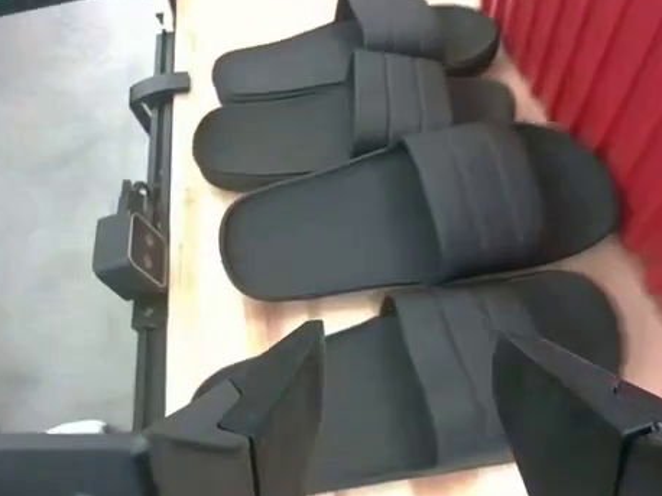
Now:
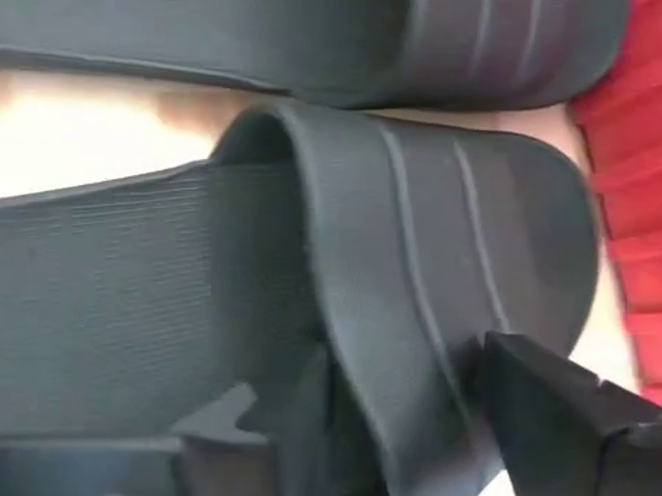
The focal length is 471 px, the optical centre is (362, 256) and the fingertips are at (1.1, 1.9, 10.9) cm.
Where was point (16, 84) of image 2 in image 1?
[322, 304]
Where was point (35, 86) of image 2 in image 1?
[327, 303]
